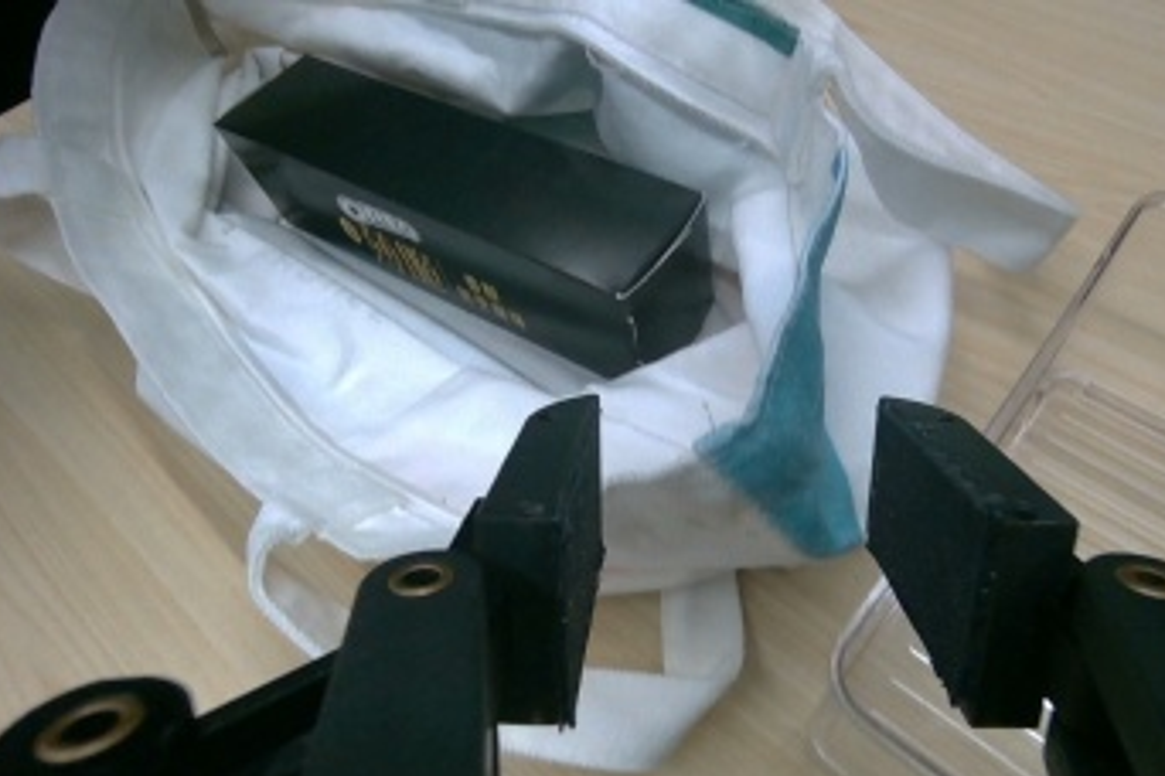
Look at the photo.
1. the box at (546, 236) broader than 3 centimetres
yep
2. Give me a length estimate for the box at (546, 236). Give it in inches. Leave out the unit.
7.6
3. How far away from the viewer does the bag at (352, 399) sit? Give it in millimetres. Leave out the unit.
245
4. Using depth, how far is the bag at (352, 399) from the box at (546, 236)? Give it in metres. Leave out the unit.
0.086
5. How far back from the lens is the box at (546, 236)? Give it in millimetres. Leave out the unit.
226
